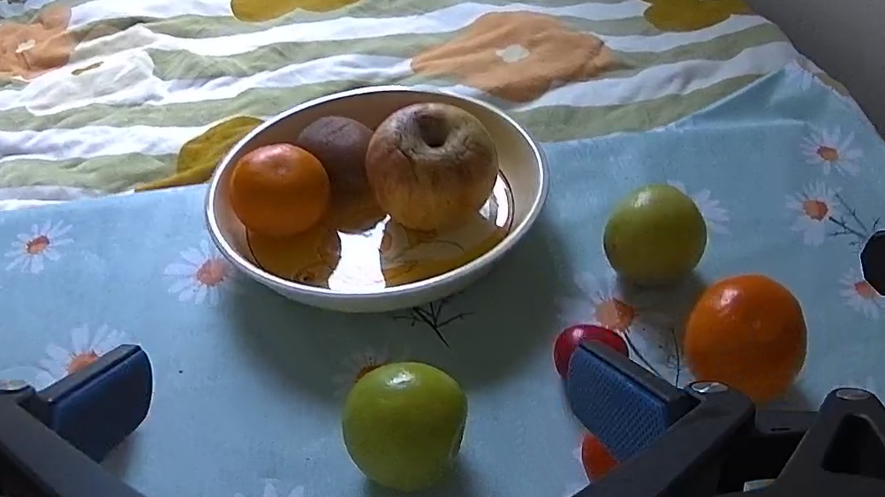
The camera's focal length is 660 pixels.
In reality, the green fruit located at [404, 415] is 2 in wide.
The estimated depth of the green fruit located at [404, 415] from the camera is 10 in.
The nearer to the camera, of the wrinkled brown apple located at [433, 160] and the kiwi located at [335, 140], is the wrinkled brown apple.
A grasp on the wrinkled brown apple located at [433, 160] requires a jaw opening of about 3 in.
